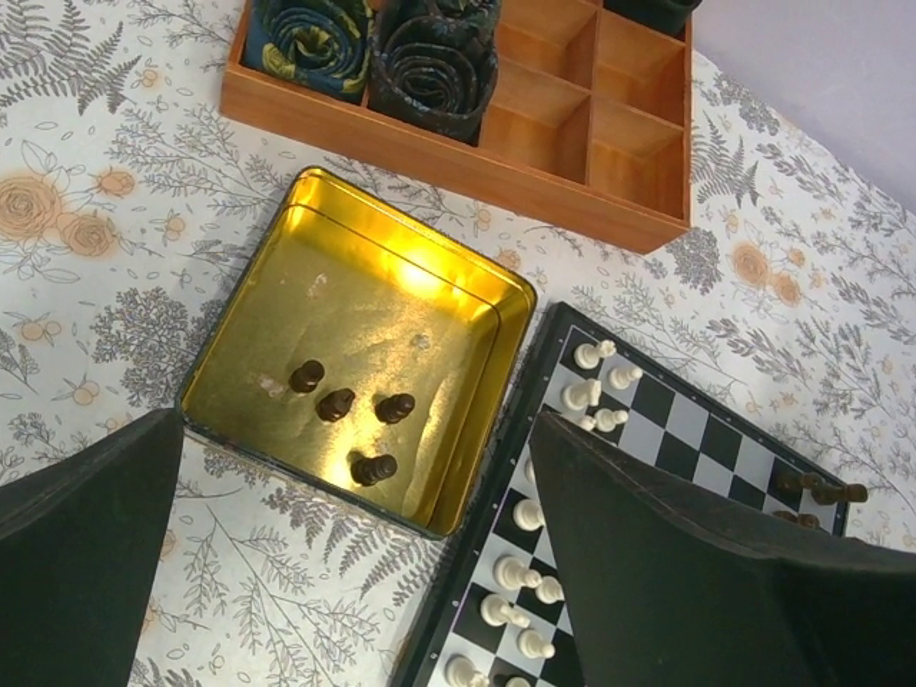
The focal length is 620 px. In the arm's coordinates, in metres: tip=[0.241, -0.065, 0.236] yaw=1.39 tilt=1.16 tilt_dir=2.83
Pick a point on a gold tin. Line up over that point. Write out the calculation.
Gold tin: at (261, 322)
Going straight down, the gripper lands at: (252, 482)
Offset right in the image ≈ -0.001 m
Offset up in the image ≈ 0.097 m
Image right, in the arm's axes = (cos(yaw), sin(yaw)) = (cos(1.39), sin(1.39)) = (0.180, 0.984)
Image up, in the arm's axes = (-sin(yaw), cos(yaw)) = (-0.984, 0.180)
Move = offset right · image right + offset up · image up = -0.001 · (0.180, 0.984) + 0.097 · (-0.984, 0.180) = (-0.096, 0.016) m
New position = tip + move = (0.241, -0.065) + (-0.096, 0.016) = (0.145, -0.049) m
Length of the move = √((-0.096)² + 0.016²) = 0.097 m
Lined up before moving (within 0.02 m)? 0.097 ≥ 0.02, so no
